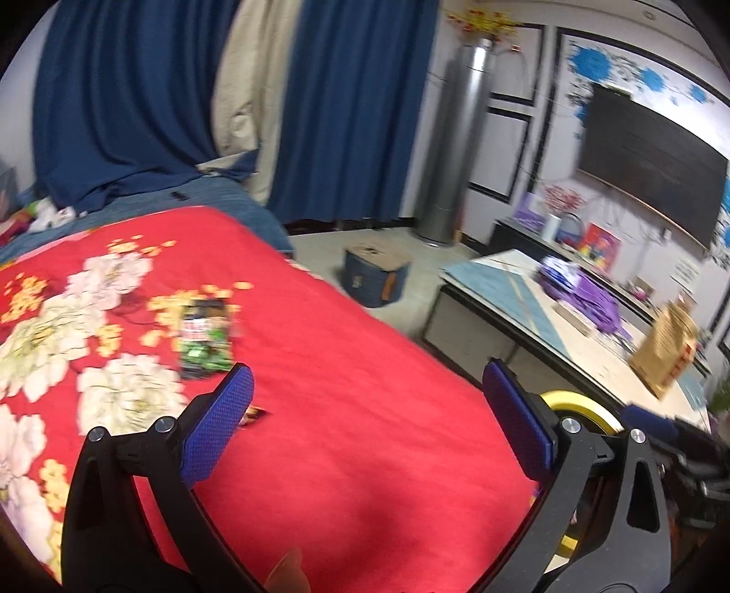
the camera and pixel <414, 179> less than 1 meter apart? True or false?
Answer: false
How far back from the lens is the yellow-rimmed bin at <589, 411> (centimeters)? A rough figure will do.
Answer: It's roughly 31 centimeters from the lens.
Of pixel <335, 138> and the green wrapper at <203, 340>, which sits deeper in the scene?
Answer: Pixel <335, 138> is deeper.
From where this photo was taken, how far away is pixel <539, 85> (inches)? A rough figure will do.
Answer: The depth is 58 inches.
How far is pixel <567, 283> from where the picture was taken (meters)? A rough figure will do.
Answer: Maybe 0.83 meters.
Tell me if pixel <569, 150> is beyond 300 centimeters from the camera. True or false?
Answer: false
